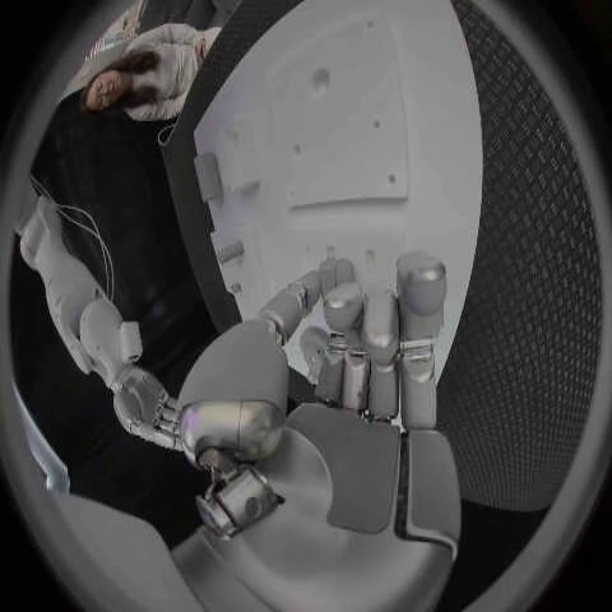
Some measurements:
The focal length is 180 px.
Prompt: Is the spot at (337,145) at a shallower depth than the spot at (199,209)? Reply YES or NO.
Response: YES

Prompt: Compute the depth of the spot at (362,184) in camera coordinates. Report lengths in millimeters. Answer in a sentence.
Response: The image puts the spot at (362,184) at a depth of 109mm.

Prompt: How far does the spot at (316,209) lie from the point of view of this shot? Report lengths in millimeters. Answer in a sentence.
Response: The range from the camera to the spot at (316,209) is 149mm.

Prompt: Does the gap between the lens and the spot at (286,165) exceed 200mm? Reply YES or NO.
Response: NO

Prompt: hey which is further back, the spot at (321,208) or the spot at (233,250)
Answer in a sentence.
Response: Comparing how far the spot at (321,208) and the spot at (233,250) are from the camera, the farther is the spot at (233,250).

